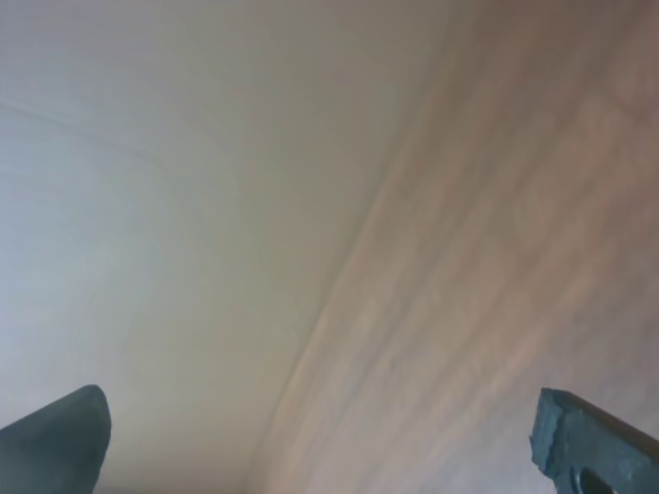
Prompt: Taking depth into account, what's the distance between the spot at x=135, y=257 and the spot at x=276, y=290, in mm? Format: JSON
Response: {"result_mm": 221}

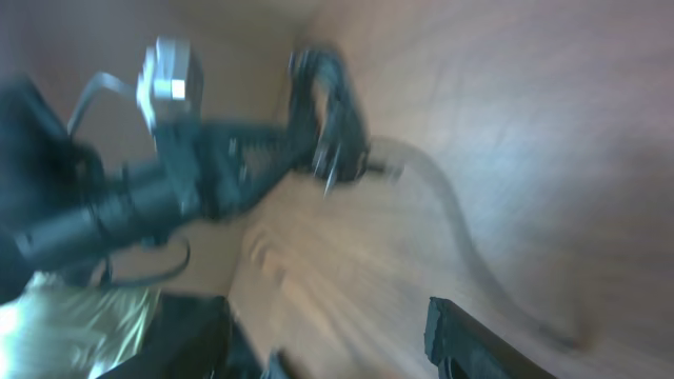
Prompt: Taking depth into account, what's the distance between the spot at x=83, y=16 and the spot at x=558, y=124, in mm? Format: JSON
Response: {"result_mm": 945}

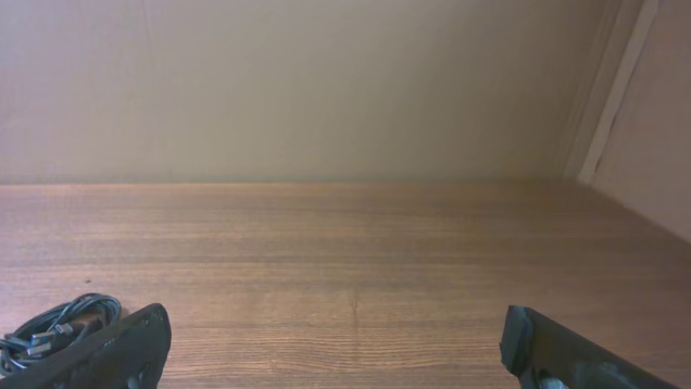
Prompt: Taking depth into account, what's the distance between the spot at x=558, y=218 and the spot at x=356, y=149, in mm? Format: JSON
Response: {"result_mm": 338}

